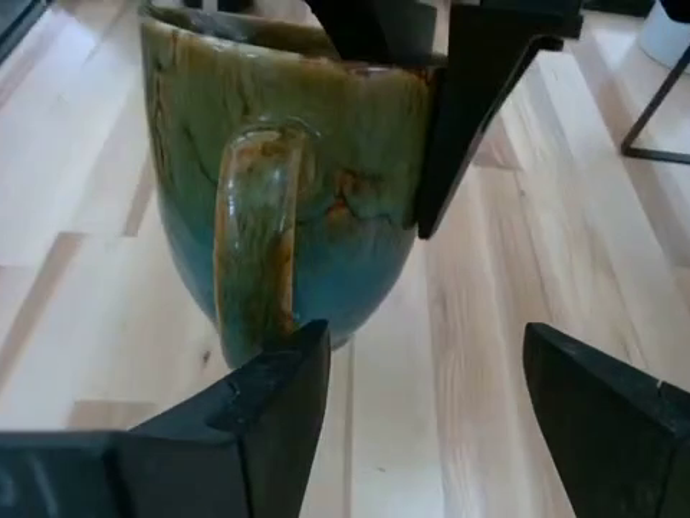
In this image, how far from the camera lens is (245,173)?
97mm

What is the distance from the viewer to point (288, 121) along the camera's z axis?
10.4 cm

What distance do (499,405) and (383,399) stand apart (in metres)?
0.065

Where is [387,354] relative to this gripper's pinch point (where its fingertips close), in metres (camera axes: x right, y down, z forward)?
(0.004, 0.035, 0.160)

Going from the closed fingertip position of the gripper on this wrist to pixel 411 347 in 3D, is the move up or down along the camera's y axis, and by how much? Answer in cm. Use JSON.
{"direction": "down", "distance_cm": 3.2}

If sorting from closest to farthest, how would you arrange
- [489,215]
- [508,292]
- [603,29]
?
1. [508,292]
2. [489,215]
3. [603,29]

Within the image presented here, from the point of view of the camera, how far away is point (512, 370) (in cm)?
26.4

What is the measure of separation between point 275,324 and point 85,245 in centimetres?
24.7

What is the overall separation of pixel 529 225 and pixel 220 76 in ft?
0.932

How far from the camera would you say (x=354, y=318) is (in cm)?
13.6

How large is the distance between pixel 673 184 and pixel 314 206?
39.1 cm

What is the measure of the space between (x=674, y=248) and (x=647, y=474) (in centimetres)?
34.3

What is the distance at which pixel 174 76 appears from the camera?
10.7 centimetres

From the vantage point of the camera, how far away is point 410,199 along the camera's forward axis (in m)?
0.127

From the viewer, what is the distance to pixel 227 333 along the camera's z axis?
106mm

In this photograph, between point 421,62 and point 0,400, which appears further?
point 0,400

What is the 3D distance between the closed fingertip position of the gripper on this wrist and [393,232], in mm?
35

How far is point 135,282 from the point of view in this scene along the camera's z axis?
0.289 m

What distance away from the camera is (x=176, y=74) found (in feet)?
0.351

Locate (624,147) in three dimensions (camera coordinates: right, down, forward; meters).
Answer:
(0.247, -0.099, 0.390)

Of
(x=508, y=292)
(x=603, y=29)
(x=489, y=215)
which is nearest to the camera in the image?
(x=508, y=292)

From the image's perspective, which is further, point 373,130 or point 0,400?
point 0,400

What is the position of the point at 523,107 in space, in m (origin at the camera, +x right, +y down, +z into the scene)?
(0.168, -0.142, 0.423)

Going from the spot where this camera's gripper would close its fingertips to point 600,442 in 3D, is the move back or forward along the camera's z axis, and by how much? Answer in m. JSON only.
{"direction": "back", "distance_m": 0.037}

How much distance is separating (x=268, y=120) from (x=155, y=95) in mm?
30

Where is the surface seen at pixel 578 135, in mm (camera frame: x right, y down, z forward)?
(212, -111, 404)
